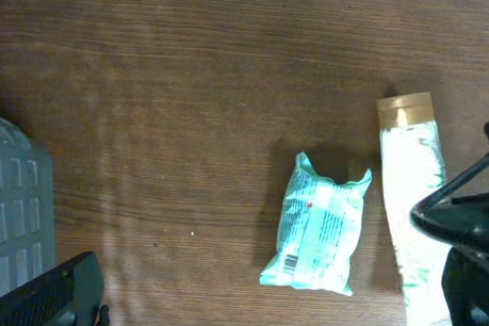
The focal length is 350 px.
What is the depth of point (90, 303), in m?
0.091
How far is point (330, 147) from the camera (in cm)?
34.6
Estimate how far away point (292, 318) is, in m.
0.333
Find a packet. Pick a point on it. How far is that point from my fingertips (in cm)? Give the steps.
Where the fingertips would meet: at (271, 270), depth ≈ 9.5 cm
Packet: at (322, 223), depth ≈ 30.9 cm
Ahead = object depth − fingertip depth = 30.9 − 9.5 = 21.4 cm
Right of the fingertips ≈ 4.3 cm
Down from the fingertips ≈ 3.4 cm
Straight-line distance = √(ahead² + right² + down²) = √(21.4² + 4.3² + 3.4²) = 22.1 cm
